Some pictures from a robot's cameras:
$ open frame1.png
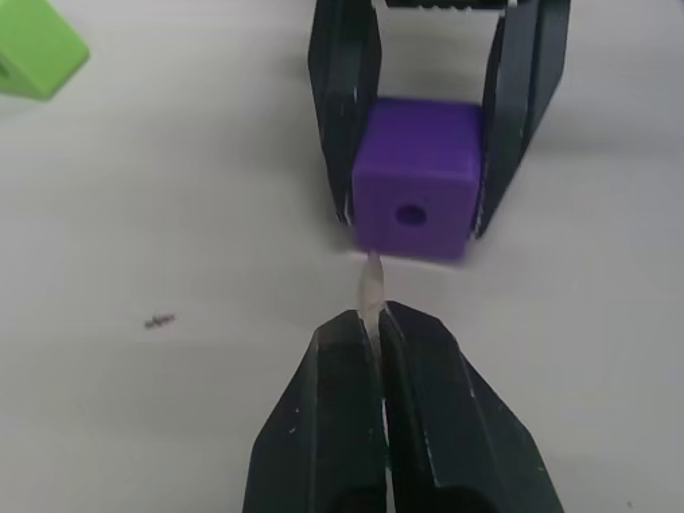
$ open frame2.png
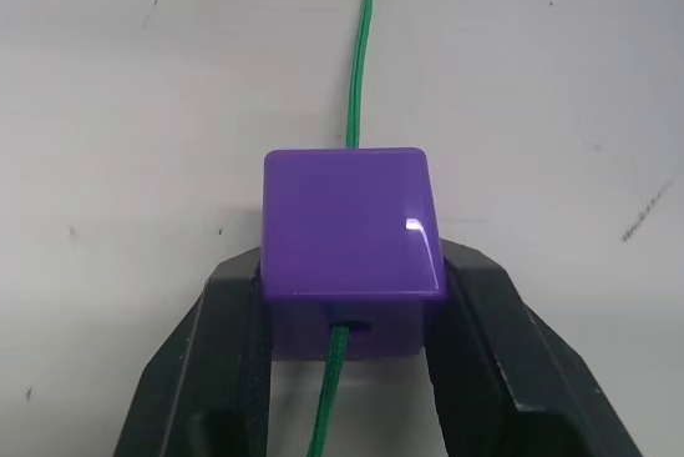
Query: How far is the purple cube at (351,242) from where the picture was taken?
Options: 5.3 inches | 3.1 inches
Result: 3.1 inches
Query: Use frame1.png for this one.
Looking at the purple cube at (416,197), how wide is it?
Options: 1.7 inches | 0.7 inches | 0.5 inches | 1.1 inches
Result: 1.1 inches
